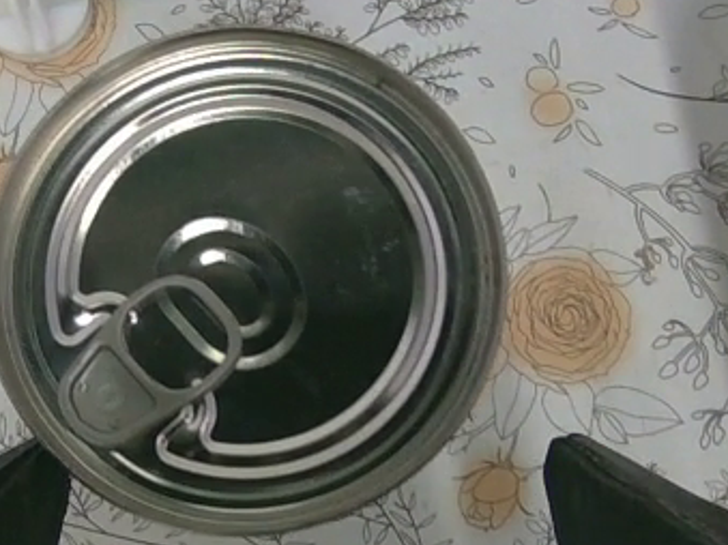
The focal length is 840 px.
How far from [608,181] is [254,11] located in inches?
4.79

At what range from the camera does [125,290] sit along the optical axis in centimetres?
13.8

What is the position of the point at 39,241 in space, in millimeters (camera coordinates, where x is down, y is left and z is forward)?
(-5, 53, 136)

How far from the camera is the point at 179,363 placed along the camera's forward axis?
5.29 inches

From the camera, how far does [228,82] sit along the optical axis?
145 mm

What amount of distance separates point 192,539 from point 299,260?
0.409 ft

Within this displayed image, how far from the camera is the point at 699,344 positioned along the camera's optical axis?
0.253 m

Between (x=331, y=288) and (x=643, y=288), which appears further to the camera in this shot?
(x=643, y=288)

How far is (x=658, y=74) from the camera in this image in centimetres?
27.3

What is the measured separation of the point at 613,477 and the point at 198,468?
63 millimetres

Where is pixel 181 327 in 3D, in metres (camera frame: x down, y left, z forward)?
(0.009, 0.030, 0.136)

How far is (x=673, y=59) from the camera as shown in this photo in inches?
10.82

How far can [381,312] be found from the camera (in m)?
0.139

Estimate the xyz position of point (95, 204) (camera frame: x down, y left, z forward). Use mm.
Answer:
(-11, 45, 140)

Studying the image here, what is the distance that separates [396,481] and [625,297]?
5.71 inches

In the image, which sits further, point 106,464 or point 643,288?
point 643,288

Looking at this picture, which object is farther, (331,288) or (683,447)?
(683,447)

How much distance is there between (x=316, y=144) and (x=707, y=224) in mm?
162

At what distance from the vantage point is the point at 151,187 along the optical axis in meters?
0.142

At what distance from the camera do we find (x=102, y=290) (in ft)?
0.451

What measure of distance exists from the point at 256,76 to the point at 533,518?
154 mm
